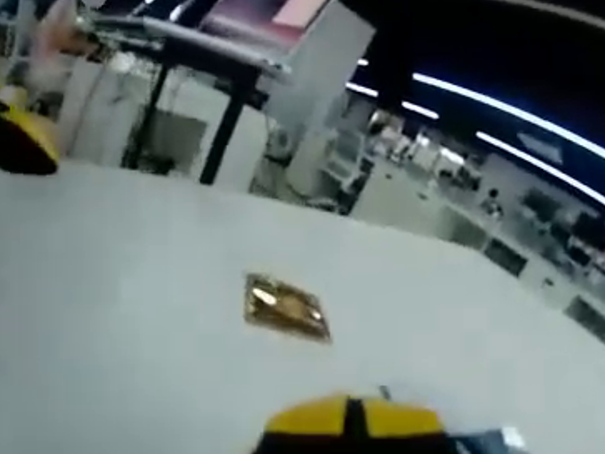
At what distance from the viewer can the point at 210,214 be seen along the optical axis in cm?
37.7

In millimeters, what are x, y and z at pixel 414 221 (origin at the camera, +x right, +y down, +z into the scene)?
(881, -51, 2672)

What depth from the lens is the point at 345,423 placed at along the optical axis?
0.088 meters

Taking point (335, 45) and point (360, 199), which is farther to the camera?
point (335, 45)

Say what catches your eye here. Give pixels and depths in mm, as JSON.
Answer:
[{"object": "sachet", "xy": [494, 446], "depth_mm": 188}, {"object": "table", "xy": [74, 353], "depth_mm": 141}, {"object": "stand", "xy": [224, 136], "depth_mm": 726}]

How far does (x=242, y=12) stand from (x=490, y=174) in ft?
16.282

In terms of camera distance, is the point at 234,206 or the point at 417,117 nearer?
the point at 234,206

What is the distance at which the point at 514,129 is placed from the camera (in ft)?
13.991

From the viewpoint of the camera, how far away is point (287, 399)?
18.0 centimetres

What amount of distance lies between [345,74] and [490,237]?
10.626ft

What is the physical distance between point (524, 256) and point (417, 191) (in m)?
1.003

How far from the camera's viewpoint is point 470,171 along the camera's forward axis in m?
4.778

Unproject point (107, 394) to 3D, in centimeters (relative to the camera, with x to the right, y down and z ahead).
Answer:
(-9.4, 7.5, 13.1)

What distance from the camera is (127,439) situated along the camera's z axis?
11.5cm

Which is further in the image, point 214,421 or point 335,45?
point 335,45

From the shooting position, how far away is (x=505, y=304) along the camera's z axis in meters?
0.550

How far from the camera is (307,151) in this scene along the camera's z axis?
3.699 metres

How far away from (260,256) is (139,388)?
203mm
